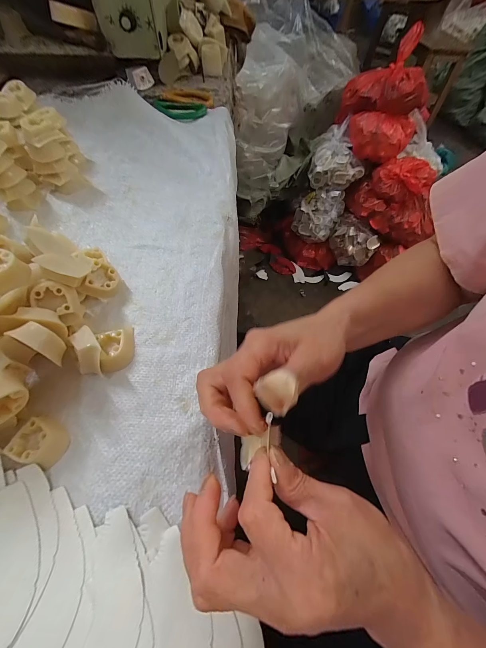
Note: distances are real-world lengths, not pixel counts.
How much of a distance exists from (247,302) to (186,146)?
29.65 inches

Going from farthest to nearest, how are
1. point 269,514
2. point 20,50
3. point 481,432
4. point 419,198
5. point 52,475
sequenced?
point 419,198 > point 20,50 > point 52,475 > point 481,432 > point 269,514

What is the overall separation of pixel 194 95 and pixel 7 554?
687mm

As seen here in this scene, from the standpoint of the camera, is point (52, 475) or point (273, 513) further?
point (52, 475)

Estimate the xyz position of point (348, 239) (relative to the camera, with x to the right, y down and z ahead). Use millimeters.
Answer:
(431, -345, 1118)

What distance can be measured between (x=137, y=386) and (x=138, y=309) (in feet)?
0.284

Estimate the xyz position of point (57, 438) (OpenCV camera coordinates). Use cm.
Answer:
(-15.4, 9.5, 22.8)

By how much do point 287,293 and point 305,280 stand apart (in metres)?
0.114

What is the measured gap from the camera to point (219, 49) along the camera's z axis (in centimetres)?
55.5

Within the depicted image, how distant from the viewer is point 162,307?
30.2cm

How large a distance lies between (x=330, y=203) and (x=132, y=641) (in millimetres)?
1248

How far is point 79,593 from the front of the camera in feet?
0.601

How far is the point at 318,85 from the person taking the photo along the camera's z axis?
3.477 ft

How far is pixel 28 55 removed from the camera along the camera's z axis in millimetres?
523

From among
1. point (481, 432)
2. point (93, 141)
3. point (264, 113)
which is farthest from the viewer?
point (264, 113)

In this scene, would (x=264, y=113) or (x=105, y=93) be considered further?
(x=264, y=113)

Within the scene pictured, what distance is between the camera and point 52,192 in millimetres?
388

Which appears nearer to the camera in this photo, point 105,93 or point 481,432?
point 481,432

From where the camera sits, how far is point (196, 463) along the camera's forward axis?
22.8 cm

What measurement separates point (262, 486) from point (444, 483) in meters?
0.152

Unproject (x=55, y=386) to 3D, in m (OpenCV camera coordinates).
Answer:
(-0.173, 0.058, 0.253)

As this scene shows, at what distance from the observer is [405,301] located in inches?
10.11

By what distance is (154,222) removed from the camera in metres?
0.360
